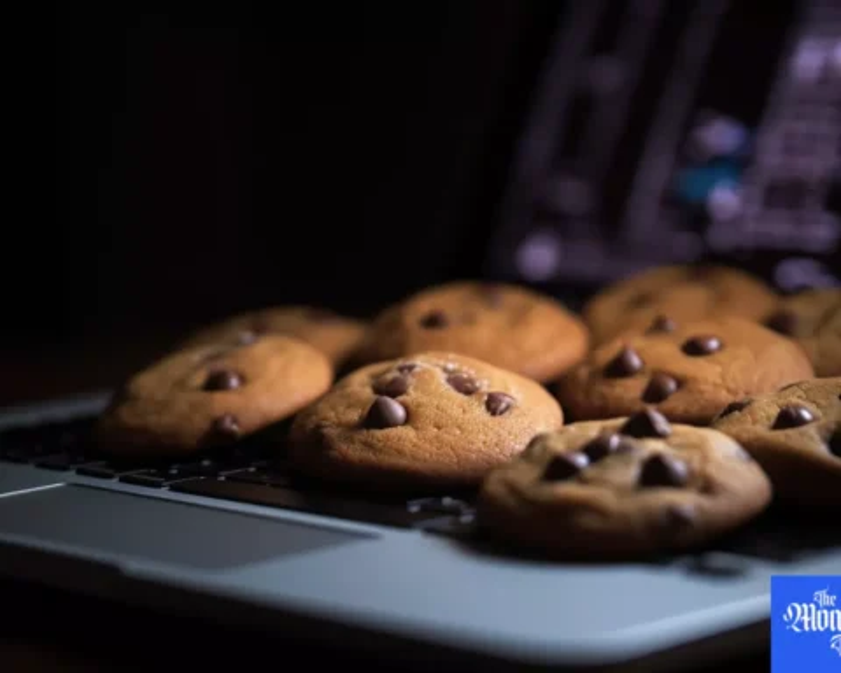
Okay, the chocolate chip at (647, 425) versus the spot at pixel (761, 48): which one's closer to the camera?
The chocolate chip at (647, 425).
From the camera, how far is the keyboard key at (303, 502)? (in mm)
514 mm.
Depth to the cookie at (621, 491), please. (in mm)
464 mm.
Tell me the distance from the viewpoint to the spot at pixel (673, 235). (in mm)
744 mm.
